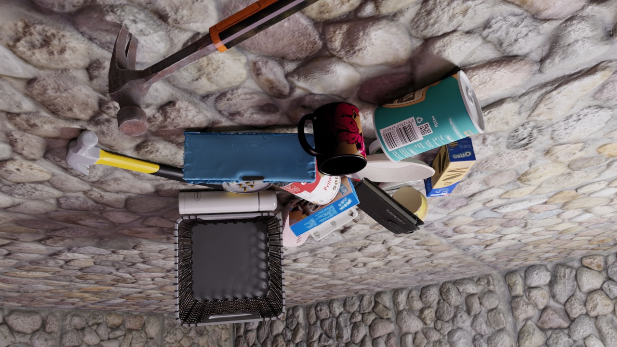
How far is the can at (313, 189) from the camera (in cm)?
87.6
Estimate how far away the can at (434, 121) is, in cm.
70.2
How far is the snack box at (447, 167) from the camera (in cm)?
96.9
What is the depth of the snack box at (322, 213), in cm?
93.9
